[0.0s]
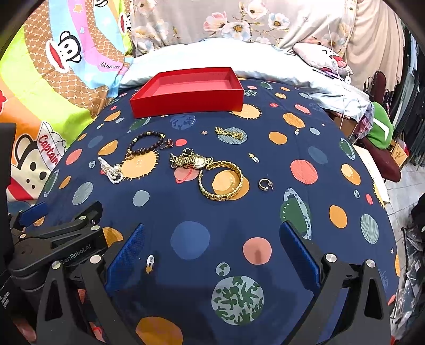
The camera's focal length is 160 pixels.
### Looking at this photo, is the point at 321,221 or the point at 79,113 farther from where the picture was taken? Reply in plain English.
Out of the point at 321,221 and the point at 79,113, the one further from the camera is the point at 79,113.

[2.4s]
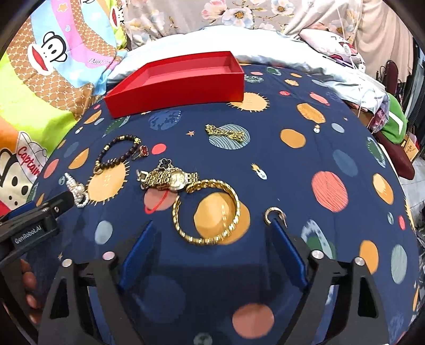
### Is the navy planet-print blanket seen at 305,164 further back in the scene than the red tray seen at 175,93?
No.

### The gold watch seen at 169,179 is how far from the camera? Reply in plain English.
The distance between the lens and the gold watch seen at 169,179 is 6.0 inches.

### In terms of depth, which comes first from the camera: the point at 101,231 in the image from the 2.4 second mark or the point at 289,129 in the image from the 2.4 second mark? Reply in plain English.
Between the point at 289,129 in the image from the 2.4 second mark and the point at 101,231 in the image from the 2.4 second mark, the nearer to the camera turns out to be the point at 101,231 in the image from the 2.4 second mark.

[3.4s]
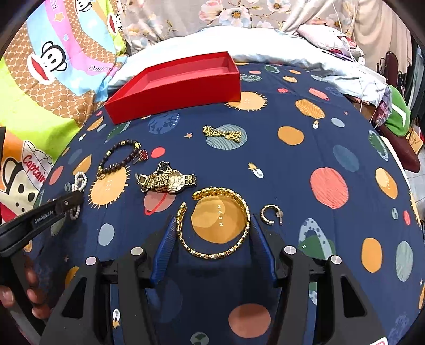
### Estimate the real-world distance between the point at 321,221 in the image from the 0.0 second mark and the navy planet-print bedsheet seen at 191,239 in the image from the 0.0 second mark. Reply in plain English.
In the real scene, the point at 321,221 in the image from the 0.0 second mark and the navy planet-print bedsheet seen at 191,239 in the image from the 0.0 second mark are separated by 6.3 inches, point to point.

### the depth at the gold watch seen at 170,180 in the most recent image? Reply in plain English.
The depth of the gold watch seen at 170,180 in the most recent image is 6.3 inches.

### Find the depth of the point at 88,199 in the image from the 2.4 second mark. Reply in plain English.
The point at 88,199 in the image from the 2.4 second mark is at a depth of 6.1 inches.

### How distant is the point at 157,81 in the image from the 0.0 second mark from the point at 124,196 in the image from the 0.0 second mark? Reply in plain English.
The point at 124,196 in the image from the 0.0 second mark and the point at 157,81 in the image from the 0.0 second mark sit about 16.5 inches from each other.

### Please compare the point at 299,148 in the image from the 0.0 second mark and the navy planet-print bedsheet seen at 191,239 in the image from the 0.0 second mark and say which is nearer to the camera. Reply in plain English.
Between the point at 299,148 in the image from the 0.0 second mark and the navy planet-print bedsheet seen at 191,239 in the image from the 0.0 second mark, the one that comes first in depth is the navy planet-print bedsheet seen at 191,239 in the image from the 0.0 second mark.

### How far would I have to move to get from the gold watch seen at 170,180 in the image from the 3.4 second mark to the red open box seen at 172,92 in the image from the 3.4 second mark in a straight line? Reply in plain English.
Measured in 3D, the distance from the gold watch seen at 170,180 in the image from the 3.4 second mark to the red open box seen at 172,92 in the image from the 3.4 second mark is 6.0 inches.

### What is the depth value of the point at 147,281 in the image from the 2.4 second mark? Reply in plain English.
Looking through the camera, the point at 147,281 in the image from the 2.4 second mark is about 4.1 inches away.

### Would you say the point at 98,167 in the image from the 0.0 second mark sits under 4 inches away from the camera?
No.

